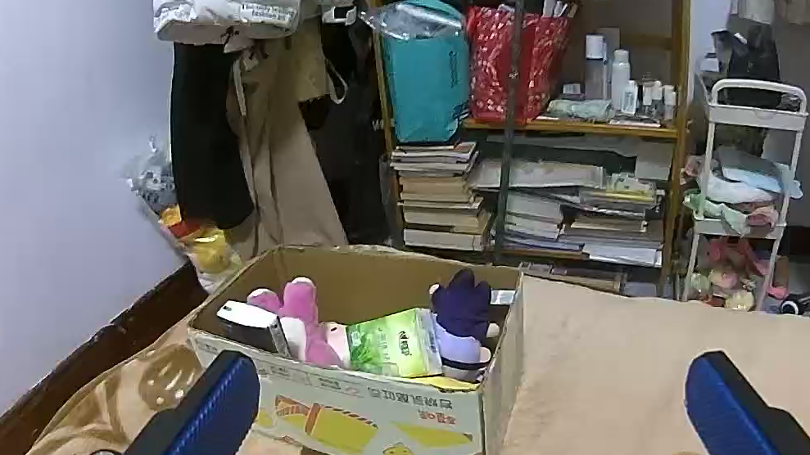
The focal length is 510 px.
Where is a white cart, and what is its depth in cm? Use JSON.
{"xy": [718, 110], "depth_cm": 81.1}
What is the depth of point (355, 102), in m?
1.25
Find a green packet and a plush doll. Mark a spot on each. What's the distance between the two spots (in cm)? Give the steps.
Green packet: pixel (400, 344), depth ≈ 37.3 cm
Plush doll: pixel (459, 307), depth ≈ 39.4 cm
Difference across the image ≈ 5.1 cm
Depth difference = 39.4 − 37.3 = 2.1 cm
Distance = √(difference across the image² + depth difference²) = √(5.1² + 2.1²) = 5.5 cm
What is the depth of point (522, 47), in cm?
100.7
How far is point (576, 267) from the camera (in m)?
1.23
